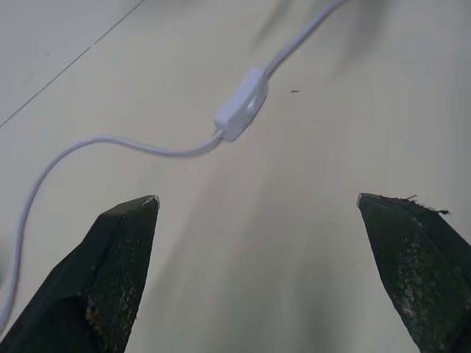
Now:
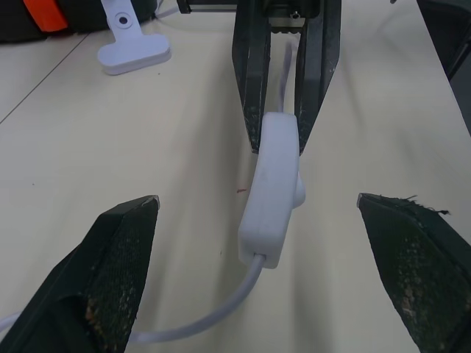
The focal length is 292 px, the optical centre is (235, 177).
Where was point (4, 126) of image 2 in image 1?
[119, 25]
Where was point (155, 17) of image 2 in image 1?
out of view
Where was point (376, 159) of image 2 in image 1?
[426, 88]
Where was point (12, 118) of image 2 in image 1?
[125, 21]
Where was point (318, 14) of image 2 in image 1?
out of view
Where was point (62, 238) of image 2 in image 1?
[152, 106]
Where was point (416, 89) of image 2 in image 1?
out of view
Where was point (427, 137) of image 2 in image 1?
out of view
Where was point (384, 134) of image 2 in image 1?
[444, 70]
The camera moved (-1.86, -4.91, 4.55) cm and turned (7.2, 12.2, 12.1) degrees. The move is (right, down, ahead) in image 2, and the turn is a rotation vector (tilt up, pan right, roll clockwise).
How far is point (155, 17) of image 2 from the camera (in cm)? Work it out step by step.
In image 1: out of view, so can't triangulate
Depth: about 37.3 cm
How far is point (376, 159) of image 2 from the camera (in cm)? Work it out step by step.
In image 1: (426, 88)
Lens distortion: small
Without the rotation = (426, 88) rotated by (-7.2, -12.2, -12.1) degrees = (327, 106)
Parallax in y = 106 - 159 = -53 px
Pixels from centre = 106 - 177 = -71 px
Depth = (focal length * move down - pixels from centre * move ahead) / parallax = (292 * (-4.91) - (-71) * 4.55) / (-53) = (-1433.72 - (-323.05)) / (-53) = -1110.67 / (-53) = 21.0 cm
